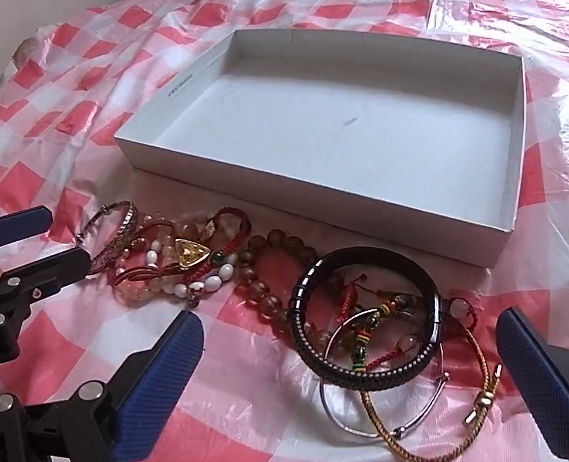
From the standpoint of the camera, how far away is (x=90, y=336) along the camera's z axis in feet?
0.624

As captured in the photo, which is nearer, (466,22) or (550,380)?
(550,380)

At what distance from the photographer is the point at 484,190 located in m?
0.201

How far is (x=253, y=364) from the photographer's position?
0.552 ft

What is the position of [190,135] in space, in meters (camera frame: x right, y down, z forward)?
(-0.085, -0.082, 0.304)

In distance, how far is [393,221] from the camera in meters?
0.176

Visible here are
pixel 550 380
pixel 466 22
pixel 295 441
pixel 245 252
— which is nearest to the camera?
pixel 550 380

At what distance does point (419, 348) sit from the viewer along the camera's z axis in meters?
0.143

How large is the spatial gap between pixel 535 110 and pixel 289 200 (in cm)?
19.8

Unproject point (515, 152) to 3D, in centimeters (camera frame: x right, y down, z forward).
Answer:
(13.9, -4.8, 18.3)

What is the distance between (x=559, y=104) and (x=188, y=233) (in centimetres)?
28.5

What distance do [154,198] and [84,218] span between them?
67mm

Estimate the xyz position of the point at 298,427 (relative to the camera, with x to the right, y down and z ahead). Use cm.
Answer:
(0.3, 8.6, 14.3)

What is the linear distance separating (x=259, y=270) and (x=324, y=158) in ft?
0.307

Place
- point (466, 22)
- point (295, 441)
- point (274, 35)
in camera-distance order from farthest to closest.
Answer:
point (466, 22)
point (274, 35)
point (295, 441)

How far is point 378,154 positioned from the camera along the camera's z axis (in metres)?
0.238

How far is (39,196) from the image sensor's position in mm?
314

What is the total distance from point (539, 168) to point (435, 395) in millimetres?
153

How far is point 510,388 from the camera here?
131 mm

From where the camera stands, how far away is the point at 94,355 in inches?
7.09

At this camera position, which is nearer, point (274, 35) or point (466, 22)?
point (274, 35)

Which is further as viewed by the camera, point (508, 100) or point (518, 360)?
point (508, 100)

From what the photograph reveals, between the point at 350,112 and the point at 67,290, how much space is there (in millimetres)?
249
